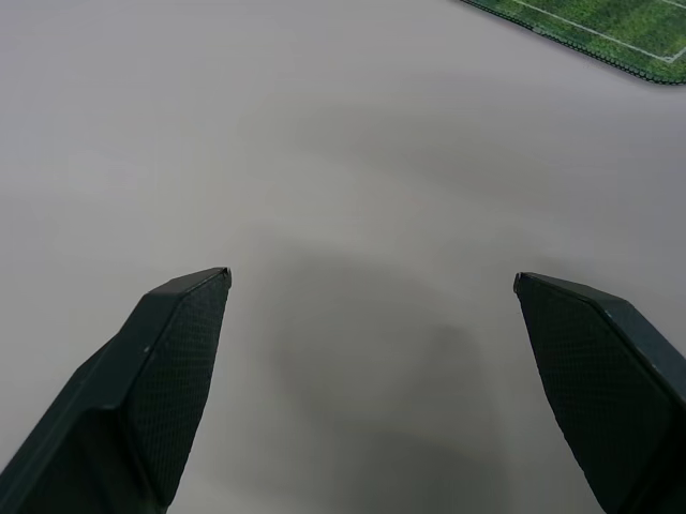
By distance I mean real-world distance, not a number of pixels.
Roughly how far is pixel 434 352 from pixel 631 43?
0.554ft

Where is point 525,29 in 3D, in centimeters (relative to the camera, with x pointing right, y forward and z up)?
(8.3, 19.0, 10.5)

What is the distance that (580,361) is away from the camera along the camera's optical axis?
0.074 metres

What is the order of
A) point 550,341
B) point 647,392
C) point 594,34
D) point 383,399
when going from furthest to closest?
point 594,34 → point 383,399 → point 550,341 → point 647,392

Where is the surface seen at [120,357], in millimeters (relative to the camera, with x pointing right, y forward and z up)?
(-33, 61, -14)

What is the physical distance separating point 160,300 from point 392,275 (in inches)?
2.80

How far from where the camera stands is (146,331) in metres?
0.065

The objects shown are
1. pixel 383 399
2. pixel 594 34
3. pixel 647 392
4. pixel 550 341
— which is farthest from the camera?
pixel 594 34

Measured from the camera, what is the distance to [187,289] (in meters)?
0.077

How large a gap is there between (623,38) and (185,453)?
0.741 ft

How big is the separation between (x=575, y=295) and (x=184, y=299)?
7.1 cm

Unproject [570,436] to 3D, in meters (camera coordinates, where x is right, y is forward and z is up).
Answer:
(0.042, 0.078, -0.033)

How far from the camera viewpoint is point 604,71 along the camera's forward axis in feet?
0.569

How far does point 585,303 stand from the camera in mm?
73

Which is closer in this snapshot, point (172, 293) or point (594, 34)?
point (172, 293)

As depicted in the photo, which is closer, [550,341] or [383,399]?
[550,341]

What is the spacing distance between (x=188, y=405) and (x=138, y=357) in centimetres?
1.8

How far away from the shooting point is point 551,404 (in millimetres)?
85

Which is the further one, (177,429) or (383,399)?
(383,399)

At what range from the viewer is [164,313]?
6.9 cm

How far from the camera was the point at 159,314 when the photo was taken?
0.225 feet

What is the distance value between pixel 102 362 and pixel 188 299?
0.018m

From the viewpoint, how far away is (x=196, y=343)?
79 mm
